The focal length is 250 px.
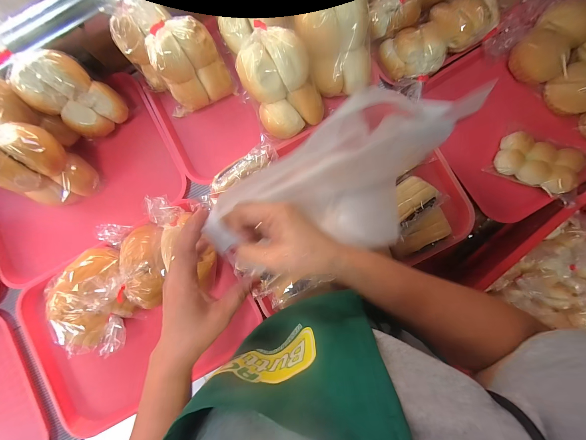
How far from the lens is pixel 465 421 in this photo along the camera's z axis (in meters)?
0.142

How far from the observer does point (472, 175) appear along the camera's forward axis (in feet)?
1.474

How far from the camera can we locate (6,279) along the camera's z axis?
0.473m

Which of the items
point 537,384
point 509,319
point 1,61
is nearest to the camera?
point 537,384

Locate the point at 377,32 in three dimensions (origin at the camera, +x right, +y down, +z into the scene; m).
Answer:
(0.149, -0.329, 0.433)

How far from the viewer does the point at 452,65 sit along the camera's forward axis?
48.8 centimetres

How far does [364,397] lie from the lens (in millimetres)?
172

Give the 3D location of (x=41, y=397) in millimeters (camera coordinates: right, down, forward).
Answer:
(-463, 325, 454)

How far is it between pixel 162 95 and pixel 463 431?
627mm

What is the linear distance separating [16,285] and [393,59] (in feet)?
2.677

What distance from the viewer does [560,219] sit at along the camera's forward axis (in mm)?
446

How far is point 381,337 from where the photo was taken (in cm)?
21.7

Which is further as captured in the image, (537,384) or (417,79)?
(417,79)

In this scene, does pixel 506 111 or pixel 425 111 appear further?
pixel 506 111

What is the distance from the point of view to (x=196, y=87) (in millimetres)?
439

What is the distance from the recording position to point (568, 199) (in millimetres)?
427

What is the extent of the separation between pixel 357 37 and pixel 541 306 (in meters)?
0.632

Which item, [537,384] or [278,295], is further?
[278,295]

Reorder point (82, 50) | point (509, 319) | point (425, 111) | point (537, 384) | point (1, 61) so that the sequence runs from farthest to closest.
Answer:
point (82, 50)
point (1, 61)
point (425, 111)
point (509, 319)
point (537, 384)

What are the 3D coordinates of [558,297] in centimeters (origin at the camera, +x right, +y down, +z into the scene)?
(56.3, 16.5, 52.4)

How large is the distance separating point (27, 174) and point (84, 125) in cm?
11.8

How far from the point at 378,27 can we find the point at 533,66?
0.282 m

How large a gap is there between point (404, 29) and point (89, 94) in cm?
55.9
